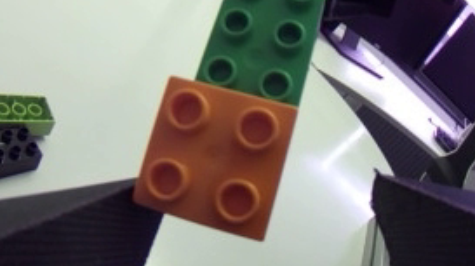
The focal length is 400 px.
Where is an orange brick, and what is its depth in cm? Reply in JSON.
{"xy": [218, 146], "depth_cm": 8.7}
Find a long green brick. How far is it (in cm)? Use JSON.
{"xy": [256, 58], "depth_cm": 11.0}
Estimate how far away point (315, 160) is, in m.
0.637
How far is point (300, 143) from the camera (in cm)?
64.5
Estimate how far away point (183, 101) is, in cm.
9.1
